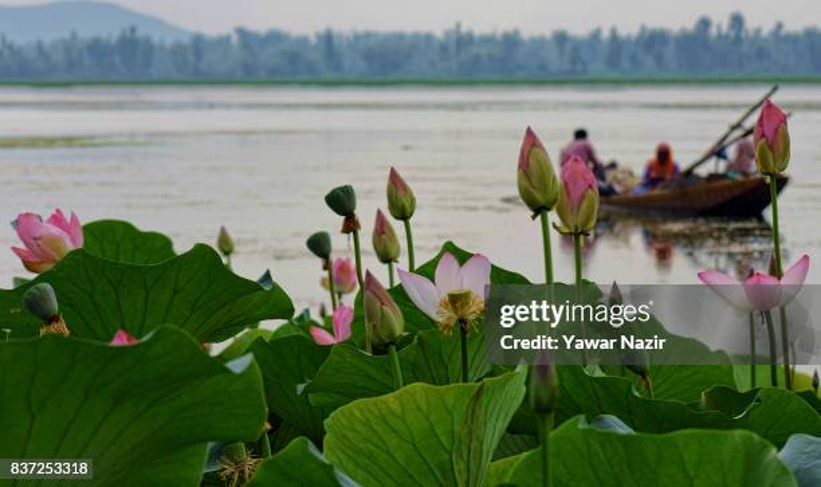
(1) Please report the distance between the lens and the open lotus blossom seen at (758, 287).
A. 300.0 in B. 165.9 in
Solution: B
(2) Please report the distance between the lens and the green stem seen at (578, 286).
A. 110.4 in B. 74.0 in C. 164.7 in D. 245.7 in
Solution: C
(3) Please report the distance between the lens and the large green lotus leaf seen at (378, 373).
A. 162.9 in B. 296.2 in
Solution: A
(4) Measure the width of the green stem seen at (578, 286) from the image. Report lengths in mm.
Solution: 11 mm.
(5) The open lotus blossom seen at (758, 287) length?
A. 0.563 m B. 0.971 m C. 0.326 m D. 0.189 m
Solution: D
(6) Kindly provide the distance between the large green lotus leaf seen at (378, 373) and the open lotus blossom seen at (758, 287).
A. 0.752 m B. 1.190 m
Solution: A
